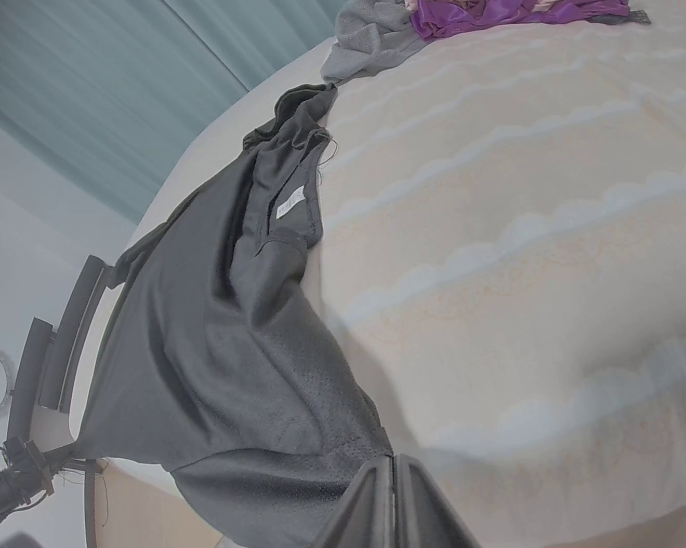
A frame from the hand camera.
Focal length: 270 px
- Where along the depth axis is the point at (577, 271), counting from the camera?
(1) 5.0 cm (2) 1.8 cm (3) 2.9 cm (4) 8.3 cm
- 4
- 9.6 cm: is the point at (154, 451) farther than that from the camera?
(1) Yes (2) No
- 1
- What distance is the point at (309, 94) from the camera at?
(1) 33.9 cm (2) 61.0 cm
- 1
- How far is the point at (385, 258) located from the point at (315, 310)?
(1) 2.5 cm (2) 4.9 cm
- 2
